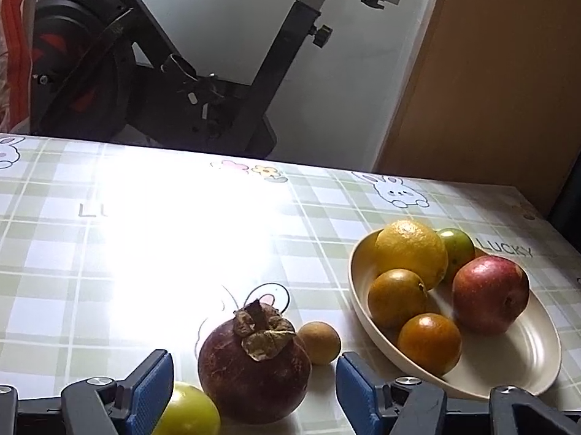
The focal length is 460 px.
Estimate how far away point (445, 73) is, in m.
0.611
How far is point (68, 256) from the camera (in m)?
0.314
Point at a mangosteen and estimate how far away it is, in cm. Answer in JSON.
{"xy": [254, 372], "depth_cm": 21.5}
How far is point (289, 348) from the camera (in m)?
0.223
